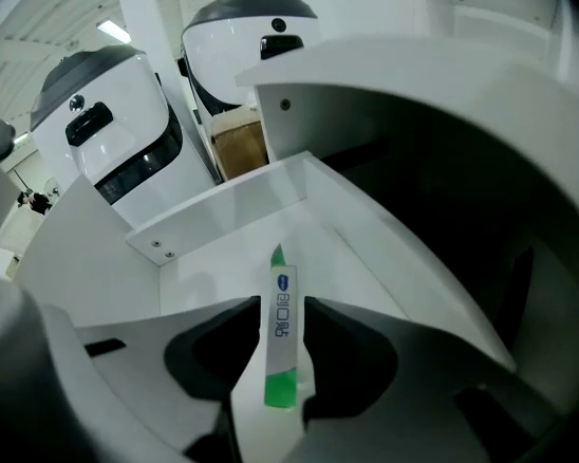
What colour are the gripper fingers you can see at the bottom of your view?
The gripper fingers are black.
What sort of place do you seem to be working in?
I seem to be in a bright indoor space with a white ceiling, with white robot-like machines standing nearby.
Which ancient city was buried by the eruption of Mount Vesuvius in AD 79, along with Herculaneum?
Pompeii
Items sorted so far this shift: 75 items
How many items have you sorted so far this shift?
75 items
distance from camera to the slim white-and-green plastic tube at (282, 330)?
3.6 inches
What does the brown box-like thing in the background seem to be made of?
It looks like it's made of cardboard.
